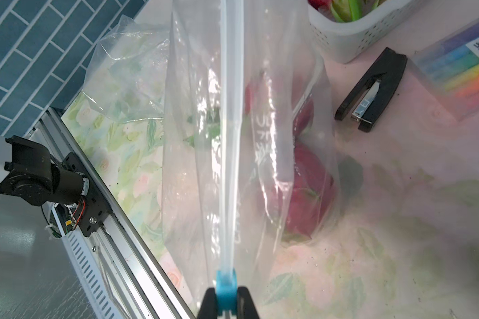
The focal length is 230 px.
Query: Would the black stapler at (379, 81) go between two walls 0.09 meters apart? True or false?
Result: true
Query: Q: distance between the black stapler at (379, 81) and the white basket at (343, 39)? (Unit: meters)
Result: 0.076
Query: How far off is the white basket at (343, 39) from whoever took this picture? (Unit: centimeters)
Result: 27.4
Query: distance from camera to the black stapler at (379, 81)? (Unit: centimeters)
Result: 30.0
